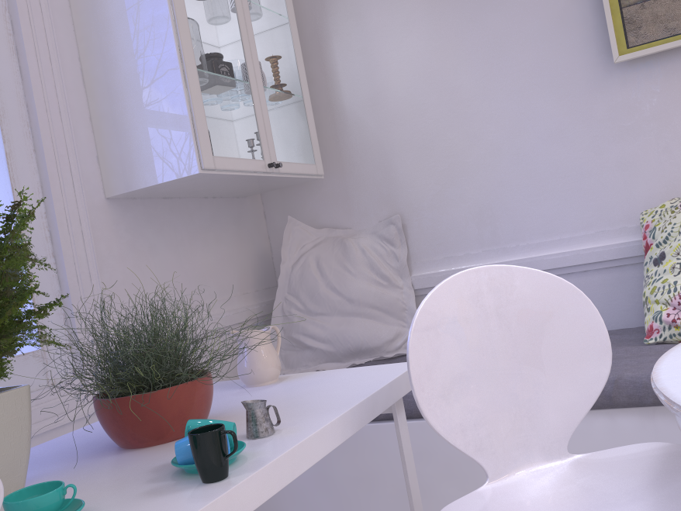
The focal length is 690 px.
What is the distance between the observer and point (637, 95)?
2395 millimetres

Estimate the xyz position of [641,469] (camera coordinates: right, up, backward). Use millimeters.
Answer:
(546, -388, -1240)

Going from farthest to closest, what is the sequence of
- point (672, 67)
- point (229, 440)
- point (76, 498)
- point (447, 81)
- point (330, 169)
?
point (330, 169) → point (447, 81) → point (672, 67) → point (229, 440) → point (76, 498)

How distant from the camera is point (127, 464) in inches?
48.3

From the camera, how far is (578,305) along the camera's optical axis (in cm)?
138

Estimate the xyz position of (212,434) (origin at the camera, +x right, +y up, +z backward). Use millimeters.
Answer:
(-187, -263, -1016)

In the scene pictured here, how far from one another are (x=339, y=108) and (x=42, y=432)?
1699 millimetres

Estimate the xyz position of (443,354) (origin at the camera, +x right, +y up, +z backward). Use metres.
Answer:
(0.20, -0.19, -1.30)

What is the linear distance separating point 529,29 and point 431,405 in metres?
1.78

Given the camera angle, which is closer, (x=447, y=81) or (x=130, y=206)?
(x=130, y=206)

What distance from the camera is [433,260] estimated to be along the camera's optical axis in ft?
9.07

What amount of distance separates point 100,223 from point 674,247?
179cm

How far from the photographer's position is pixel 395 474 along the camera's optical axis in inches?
82.6

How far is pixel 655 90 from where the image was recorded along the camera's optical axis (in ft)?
7.77

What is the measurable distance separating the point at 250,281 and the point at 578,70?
60.2 inches

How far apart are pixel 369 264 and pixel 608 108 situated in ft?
3.50

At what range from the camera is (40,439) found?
1.89 meters

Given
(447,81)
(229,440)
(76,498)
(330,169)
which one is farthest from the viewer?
(330,169)

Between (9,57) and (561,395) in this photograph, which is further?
(9,57)

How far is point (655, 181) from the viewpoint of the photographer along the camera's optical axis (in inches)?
94.2

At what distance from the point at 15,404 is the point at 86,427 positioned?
0.52 metres

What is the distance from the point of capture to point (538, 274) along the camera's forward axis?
4.56ft

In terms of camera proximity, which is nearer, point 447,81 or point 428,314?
point 428,314
